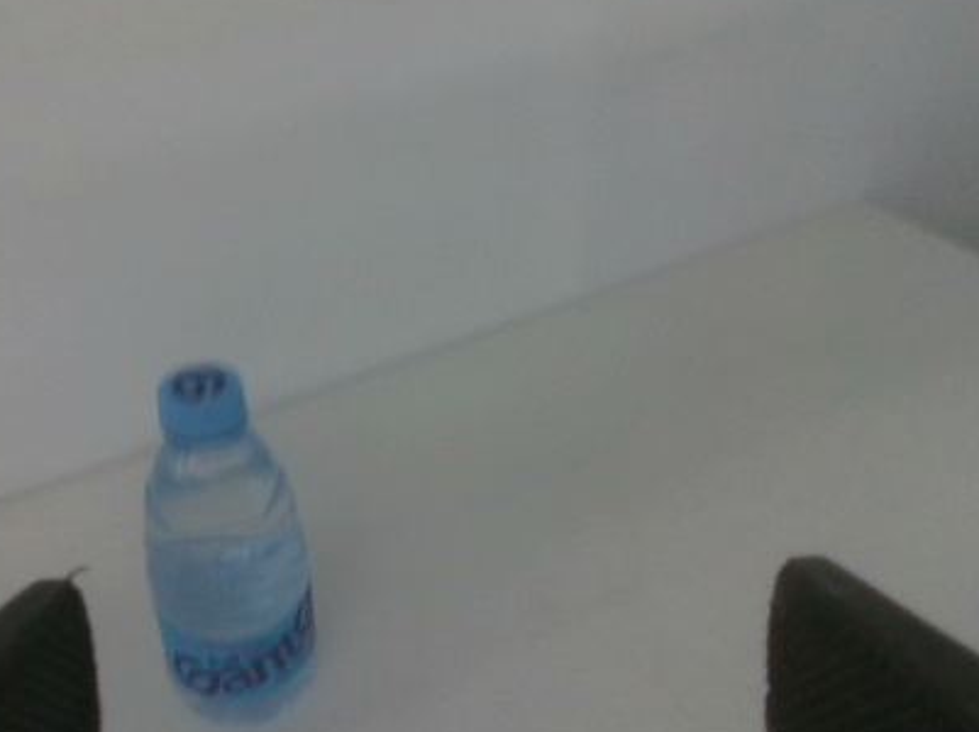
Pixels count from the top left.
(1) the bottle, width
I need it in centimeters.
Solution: 6.1
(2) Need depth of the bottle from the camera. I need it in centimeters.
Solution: 40.6
